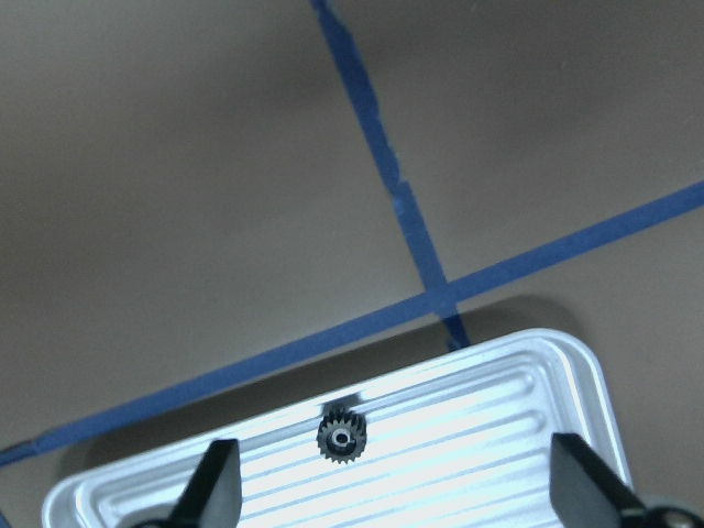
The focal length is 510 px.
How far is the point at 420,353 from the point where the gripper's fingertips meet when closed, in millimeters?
70

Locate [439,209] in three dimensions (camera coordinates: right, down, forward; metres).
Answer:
(0.035, -0.022, 0.211)

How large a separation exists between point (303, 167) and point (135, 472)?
161 mm

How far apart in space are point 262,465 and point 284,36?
0.608ft

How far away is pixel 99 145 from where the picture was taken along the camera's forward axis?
207mm

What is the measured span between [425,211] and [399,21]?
0.241ft

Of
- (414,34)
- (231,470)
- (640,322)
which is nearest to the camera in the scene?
(231,470)

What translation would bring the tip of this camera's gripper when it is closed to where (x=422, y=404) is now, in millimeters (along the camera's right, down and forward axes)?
(19, 5, 68)

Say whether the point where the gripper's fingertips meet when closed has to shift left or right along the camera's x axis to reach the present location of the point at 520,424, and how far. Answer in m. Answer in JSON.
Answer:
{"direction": "right", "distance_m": 0.063}

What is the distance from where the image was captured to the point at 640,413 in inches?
9.10

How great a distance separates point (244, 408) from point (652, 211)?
0.194 m

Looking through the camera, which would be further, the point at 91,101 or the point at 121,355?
the point at 121,355

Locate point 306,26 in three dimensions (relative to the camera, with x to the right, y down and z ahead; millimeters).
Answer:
(-18, -91, 195)

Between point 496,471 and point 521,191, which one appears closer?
point 521,191

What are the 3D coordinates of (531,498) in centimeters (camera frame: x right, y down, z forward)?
(8.3, 11.0, 23.9)

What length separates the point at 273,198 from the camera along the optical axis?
21.1cm

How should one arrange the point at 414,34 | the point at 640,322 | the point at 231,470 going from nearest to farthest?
the point at 231,470 < the point at 414,34 < the point at 640,322

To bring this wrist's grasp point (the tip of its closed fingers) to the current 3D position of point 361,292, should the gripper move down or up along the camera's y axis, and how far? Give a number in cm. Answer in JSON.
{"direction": "up", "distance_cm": 4.6}

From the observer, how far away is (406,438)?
0.762 feet

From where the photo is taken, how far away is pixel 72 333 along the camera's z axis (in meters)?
0.225

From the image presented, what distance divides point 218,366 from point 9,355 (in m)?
0.094

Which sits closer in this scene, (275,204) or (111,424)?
(275,204)

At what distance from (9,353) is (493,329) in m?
0.215

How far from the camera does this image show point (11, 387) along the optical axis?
0.761ft

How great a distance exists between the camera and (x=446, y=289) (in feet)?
0.716

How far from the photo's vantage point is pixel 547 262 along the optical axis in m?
0.215

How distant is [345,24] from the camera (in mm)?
195
